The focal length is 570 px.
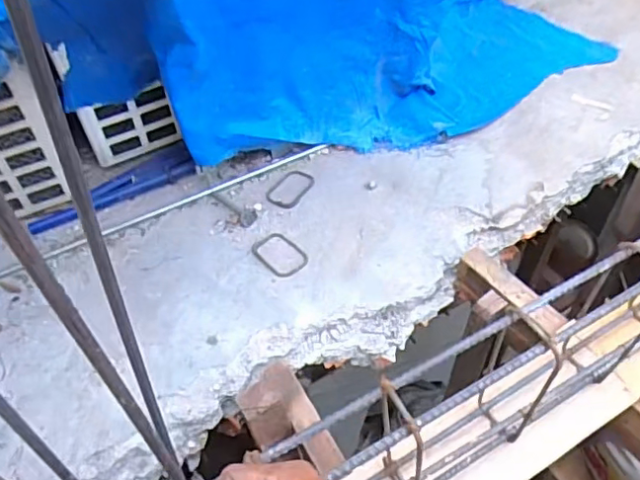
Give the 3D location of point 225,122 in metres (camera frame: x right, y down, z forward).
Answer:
(-0.223, -0.276, 1.344)

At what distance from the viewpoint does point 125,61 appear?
4.352 feet

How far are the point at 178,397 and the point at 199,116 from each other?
0.613 meters

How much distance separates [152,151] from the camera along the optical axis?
153.7 centimetres

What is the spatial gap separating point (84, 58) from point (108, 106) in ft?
0.471

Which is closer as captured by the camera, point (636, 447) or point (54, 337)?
point (636, 447)

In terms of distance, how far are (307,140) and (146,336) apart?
2.143 ft

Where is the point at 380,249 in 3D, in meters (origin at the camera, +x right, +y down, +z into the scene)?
(0.137, 0.021, 1.289)

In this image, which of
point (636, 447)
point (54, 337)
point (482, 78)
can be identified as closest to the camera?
point (636, 447)

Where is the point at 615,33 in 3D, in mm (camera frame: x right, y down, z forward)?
(989, -692, 1904)

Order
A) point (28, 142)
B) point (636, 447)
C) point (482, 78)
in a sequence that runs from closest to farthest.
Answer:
point (636, 447), point (28, 142), point (482, 78)

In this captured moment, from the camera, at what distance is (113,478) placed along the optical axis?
3.370ft

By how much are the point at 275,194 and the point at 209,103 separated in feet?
0.895

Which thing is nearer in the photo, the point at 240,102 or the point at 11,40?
the point at 11,40

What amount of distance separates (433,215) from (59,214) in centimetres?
91.8

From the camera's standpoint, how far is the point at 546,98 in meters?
1.617

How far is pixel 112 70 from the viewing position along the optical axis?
1.327 metres

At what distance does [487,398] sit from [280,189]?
0.726 m

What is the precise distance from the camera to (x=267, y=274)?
49.61 inches

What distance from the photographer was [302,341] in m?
1.167

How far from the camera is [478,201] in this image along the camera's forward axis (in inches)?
53.89

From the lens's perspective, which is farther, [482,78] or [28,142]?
[482,78]

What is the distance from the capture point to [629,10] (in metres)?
1.965
